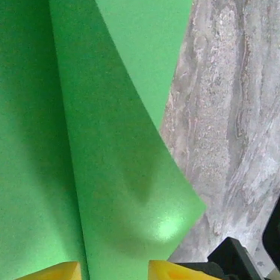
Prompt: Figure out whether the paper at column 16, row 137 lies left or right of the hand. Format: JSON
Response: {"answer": "left"}

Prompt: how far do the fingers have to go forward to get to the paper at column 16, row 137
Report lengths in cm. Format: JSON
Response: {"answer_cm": 0.8}

